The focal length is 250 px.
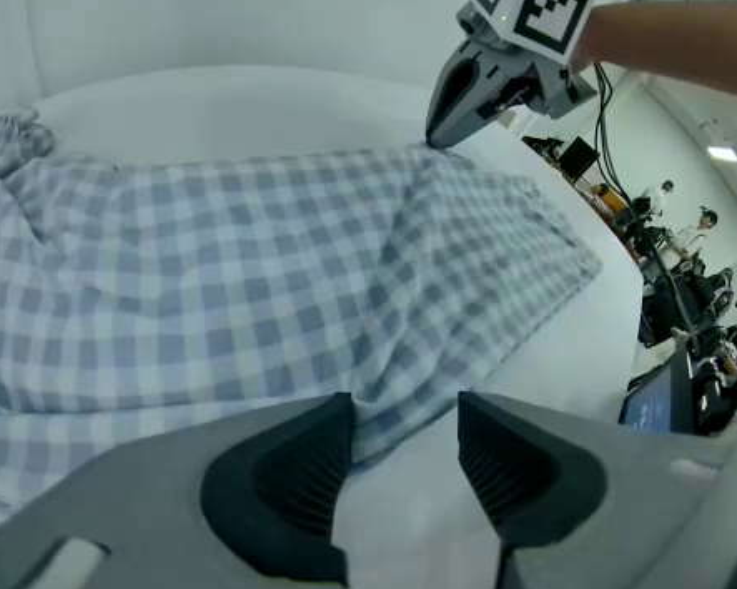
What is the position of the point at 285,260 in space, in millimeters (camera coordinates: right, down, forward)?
(-44, -17, 131)

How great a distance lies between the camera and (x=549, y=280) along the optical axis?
20.2 centimetres

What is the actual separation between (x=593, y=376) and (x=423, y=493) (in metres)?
0.184

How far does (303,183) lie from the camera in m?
0.161

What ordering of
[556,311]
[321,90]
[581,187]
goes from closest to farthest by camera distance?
[556,311]
[321,90]
[581,187]

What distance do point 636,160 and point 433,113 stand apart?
461.9cm

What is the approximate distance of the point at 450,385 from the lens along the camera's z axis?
124 millimetres

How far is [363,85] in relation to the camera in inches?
12.77

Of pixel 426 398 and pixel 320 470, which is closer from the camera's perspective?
pixel 320 470

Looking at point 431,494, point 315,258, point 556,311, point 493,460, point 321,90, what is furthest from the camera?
point 321,90

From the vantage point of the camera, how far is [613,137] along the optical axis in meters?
2.262

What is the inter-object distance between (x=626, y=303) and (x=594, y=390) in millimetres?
202

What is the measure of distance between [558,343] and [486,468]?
0.151 m

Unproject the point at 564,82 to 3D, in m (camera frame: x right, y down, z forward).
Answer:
(0.152, -0.173, 0.123)

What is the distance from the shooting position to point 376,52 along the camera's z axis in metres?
0.399

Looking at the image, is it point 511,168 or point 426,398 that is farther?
point 511,168

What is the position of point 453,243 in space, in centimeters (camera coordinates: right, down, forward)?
(6.3, -3.8, 17.8)

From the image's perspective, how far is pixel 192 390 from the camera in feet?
0.303

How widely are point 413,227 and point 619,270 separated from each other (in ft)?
1.294

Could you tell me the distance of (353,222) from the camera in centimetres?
15.6

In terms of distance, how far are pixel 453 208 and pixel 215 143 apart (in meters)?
0.205

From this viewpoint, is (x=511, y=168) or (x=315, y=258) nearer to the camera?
(x=315, y=258)

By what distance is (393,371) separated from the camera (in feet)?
0.392
